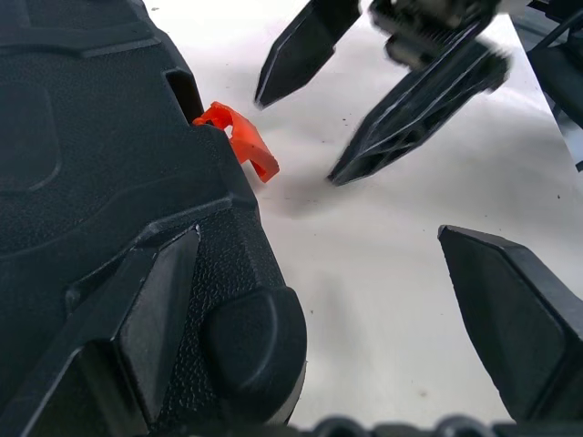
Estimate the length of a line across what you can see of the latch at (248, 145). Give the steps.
Physical size ~ 4.4 cm
Opposite edges: (206, 110), (278, 170)
Size in the image = sqrt((278 - 206)**2 + (170 - 110)**2) = 94 px
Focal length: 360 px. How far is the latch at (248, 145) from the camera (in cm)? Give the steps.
Distance = focal length * physical size / size in the image = 360 * 4.4 / 94 = 16.9 cm
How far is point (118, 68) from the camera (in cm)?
14.7
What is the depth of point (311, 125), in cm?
22.2
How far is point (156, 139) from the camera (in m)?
0.125
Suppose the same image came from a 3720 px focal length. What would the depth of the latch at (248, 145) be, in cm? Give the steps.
Distance = focal length * physical size / size in the image = 3720 * 4.4 / 94 = 174.1 cm
